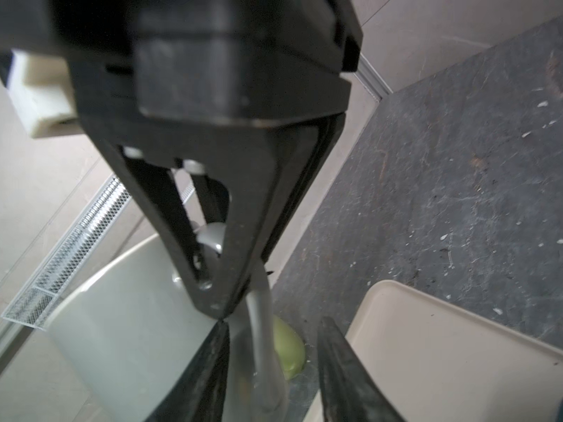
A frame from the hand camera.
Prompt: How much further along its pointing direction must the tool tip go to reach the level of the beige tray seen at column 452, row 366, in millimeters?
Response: 77mm forward.

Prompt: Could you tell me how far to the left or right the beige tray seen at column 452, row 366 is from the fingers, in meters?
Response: About 0.181m to the right.

